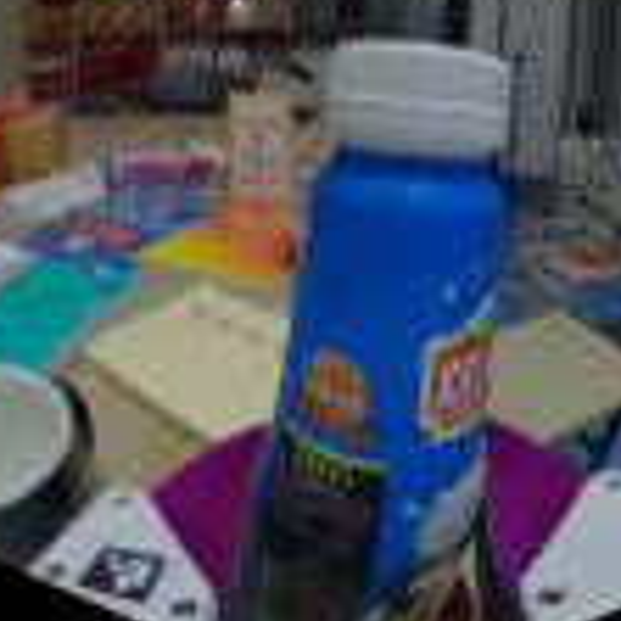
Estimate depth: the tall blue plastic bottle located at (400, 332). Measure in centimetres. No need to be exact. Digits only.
8
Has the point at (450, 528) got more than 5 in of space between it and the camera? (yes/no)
No
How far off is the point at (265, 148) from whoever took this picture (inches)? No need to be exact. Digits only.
27
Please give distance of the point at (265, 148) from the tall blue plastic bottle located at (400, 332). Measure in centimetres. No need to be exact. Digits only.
66
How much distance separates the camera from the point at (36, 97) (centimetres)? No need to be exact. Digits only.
270
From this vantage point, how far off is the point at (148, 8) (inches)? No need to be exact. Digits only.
101
